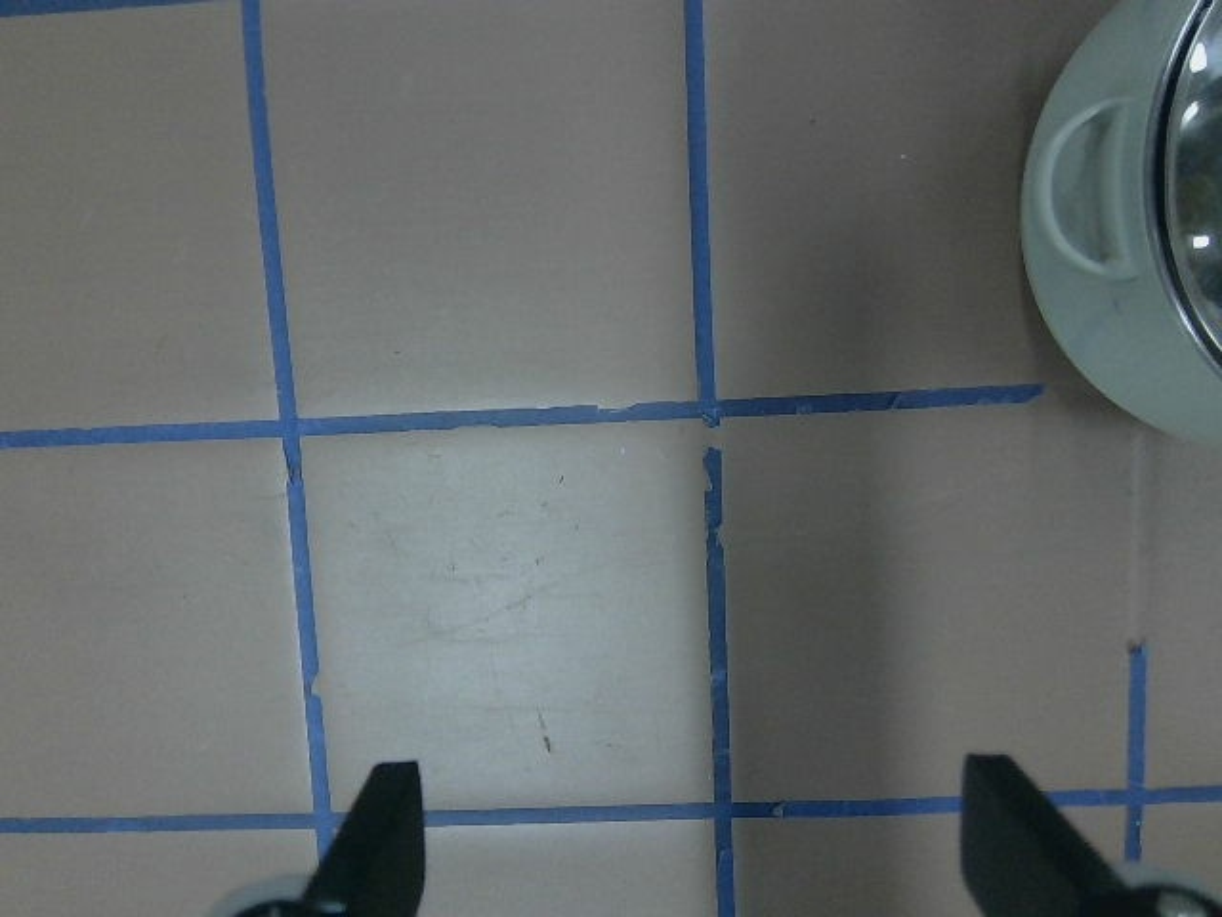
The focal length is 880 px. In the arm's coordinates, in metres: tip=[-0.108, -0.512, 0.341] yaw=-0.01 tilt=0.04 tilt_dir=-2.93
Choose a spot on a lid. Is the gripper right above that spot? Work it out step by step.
Lid: at (1194, 113)
Going straight down, the gripper lands at: (660, 493)
Gap right in the image ≈ 0.215 m
Gap up in the image ≈ 0.172 m
Image right, in the arm's axes = (cos(yaw), sin(yaw)) = (cos(-0.01), sin(-0.01)) = (1.000, -0.010)
Image up, in the arm's axes = (-sin(yaw), cos(yaw)) = (0.010, 1.000)
Move = gap right × image right + gap up × image up = 0.215 × (1.000, -0.010) + 0.172 × (0.010, 1.000) = (0.217, 0.170) m
New position = tip + move = (-0.108, -0.512) + (0.217, 0.170) = (0.109, -0.342) m
Distance to move = √(0.217² + 0.170²) = 0.276 m
Lined up (within 0.02 m)? 0.276 ≥ 0.02, so no
